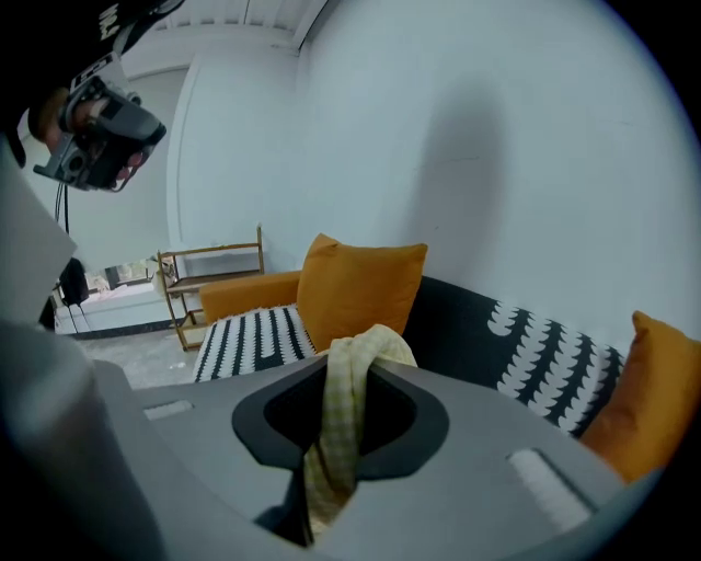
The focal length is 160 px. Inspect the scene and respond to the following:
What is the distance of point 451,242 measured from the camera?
1.137 ft

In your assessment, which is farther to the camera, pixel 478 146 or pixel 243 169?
pixel 243 169

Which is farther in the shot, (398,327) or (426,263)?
(426,263)

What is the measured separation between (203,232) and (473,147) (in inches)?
60.55

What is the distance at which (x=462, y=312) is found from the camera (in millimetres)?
300

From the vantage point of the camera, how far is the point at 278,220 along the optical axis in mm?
1262

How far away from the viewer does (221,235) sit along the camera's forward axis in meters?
1.06

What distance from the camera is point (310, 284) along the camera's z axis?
551mm

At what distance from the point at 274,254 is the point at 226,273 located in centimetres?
41.7

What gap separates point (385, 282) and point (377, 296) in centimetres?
3.3

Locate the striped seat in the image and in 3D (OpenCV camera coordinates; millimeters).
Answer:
(245, 333), at (-398, 218, 565)

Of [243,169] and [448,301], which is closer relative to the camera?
[448,301]

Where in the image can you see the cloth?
[343, 422]

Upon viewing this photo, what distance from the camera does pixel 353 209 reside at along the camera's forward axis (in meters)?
0.64

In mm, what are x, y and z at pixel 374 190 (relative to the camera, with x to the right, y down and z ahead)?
(89, -304, 535)

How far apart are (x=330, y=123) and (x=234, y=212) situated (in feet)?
3.00

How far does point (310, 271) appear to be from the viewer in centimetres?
57.9

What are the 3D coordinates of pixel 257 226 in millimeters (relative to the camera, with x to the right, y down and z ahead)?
(-623, -352, 1032)

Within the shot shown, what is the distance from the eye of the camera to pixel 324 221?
2.776ft
